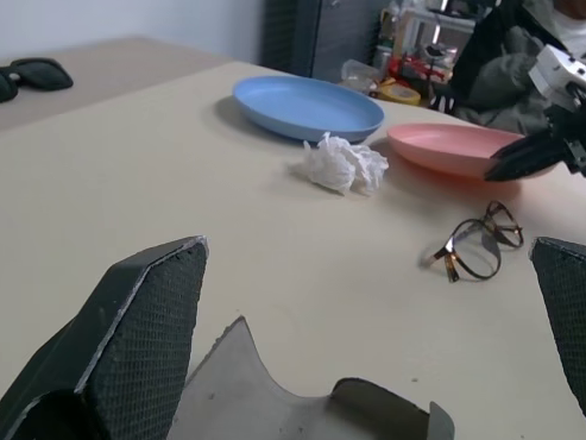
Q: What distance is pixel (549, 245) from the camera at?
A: Somewhere near 91mm.
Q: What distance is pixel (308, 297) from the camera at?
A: Somewhere near 301mm.
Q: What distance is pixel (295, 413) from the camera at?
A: Somewhere near 224mm.
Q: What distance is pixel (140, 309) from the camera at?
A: Somewhere near 72mm.
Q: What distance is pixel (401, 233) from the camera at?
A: Somewhere near 388mm.
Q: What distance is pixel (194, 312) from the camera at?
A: Somewhere near 97mm.
